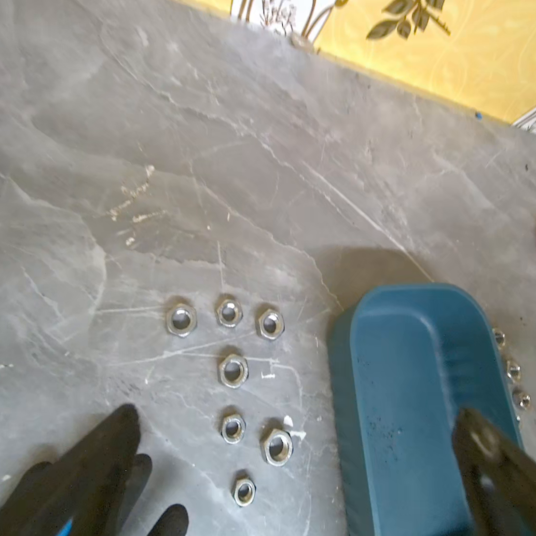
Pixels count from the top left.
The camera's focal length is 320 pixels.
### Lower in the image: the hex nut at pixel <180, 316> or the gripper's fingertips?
The gripper's fingertips.

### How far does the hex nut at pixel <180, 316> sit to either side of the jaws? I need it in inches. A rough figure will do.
4 in to the left.

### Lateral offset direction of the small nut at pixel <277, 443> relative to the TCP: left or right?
Left.

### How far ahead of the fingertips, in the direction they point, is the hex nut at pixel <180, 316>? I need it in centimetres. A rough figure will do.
16 cm.

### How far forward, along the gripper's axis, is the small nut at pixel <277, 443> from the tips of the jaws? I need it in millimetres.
110 mm.

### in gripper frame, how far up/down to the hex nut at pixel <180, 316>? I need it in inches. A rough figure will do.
4 in down.

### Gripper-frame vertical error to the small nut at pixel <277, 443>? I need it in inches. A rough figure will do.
7 in down.

